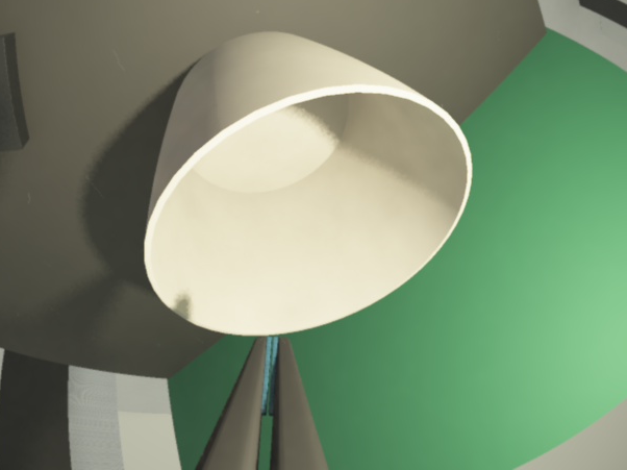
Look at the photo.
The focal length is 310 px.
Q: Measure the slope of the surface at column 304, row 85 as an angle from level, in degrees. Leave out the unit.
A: 88
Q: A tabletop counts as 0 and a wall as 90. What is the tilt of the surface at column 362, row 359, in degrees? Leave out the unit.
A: 90
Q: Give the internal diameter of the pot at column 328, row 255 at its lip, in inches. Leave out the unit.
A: 8.2
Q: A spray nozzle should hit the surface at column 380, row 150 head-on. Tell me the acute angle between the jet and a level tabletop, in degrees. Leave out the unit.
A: 5
